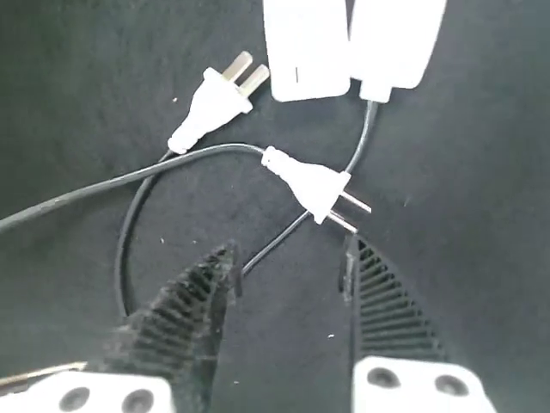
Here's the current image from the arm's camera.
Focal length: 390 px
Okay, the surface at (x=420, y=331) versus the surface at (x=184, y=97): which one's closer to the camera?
surface at (x=420, y=331)

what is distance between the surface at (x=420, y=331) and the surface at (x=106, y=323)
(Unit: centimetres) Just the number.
16.8

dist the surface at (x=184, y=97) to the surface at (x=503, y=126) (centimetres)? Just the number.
14.8

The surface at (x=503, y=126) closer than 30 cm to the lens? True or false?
true

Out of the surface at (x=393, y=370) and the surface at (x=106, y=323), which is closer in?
surface at (x=393, y=370)

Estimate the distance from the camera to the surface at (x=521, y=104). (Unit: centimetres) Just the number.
18.3

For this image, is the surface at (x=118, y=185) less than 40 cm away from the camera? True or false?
true

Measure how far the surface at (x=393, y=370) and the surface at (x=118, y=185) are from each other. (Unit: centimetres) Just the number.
14.4

